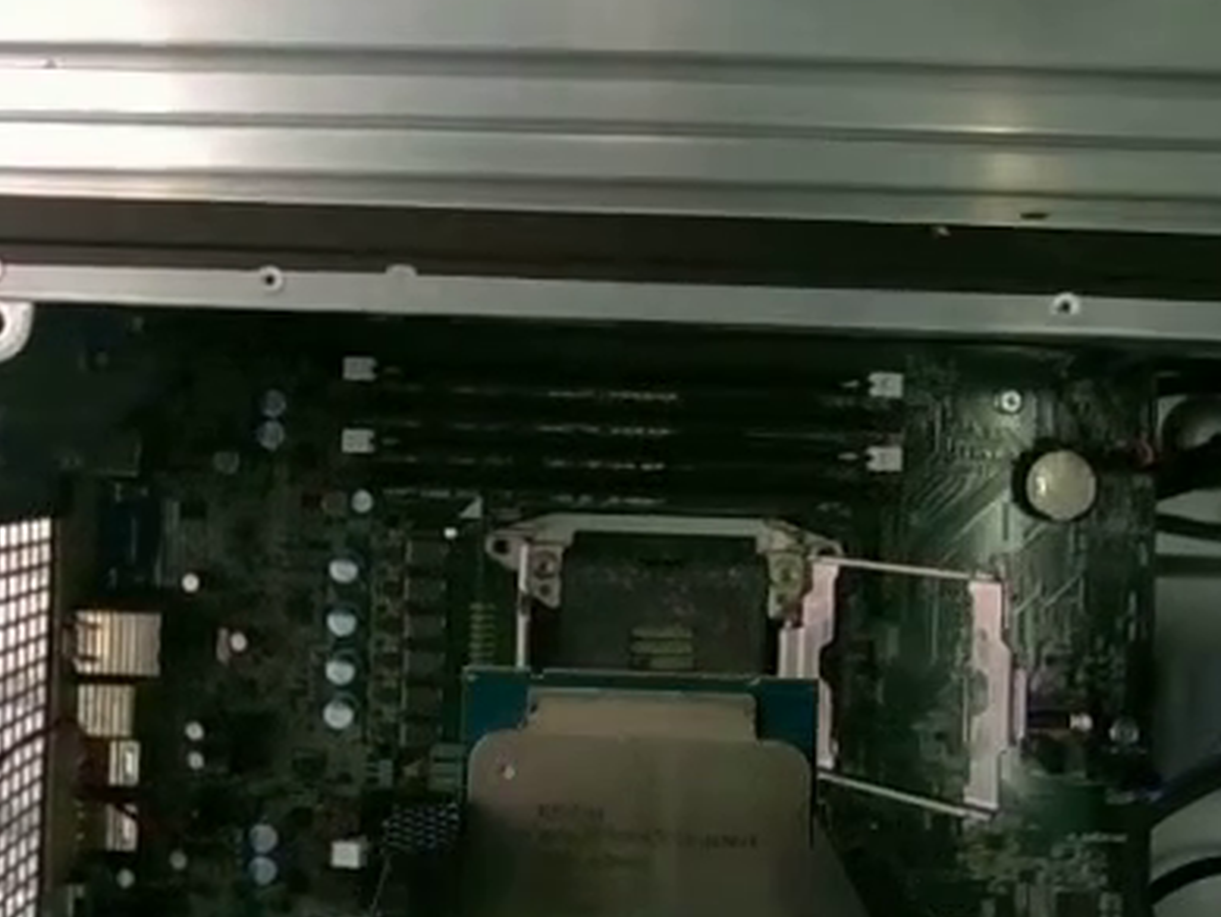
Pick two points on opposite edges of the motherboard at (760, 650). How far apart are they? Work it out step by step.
Physical span ~ 30.1 cm
Opposite edges: (71, 636), (1145, 659)
Span in pixels = sqrt((1145 - 71)**2 + (659 - 636)**2) = 1074 px
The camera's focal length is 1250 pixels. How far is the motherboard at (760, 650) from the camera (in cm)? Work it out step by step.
Depth = focal length * physical span / span in pixels = 1250 * 30.1 / 1074 = 35.0 cm
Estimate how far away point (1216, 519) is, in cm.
37.5
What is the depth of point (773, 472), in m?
0.359
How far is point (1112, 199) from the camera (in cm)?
38.8
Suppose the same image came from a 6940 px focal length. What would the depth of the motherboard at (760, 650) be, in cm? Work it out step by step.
Depth = focal length * physical span / span in pixels = 6940 * 30.1 / 1074 = 194.5 cm
